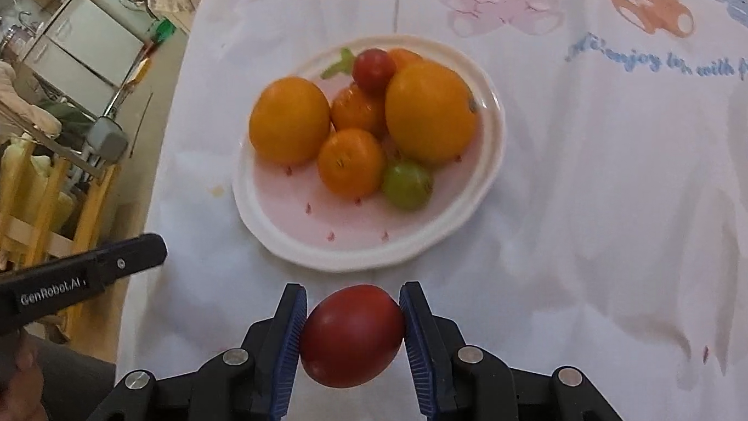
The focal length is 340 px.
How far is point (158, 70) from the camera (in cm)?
176.1
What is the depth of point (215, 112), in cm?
28.7
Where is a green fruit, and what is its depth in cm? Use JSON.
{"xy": [406, 185], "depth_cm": 19.7}
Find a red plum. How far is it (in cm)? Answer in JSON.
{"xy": [352, 336], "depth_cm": 9.9}
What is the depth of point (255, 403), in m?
0.065
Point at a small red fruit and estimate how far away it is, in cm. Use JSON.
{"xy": [373, 69], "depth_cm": 20.0}
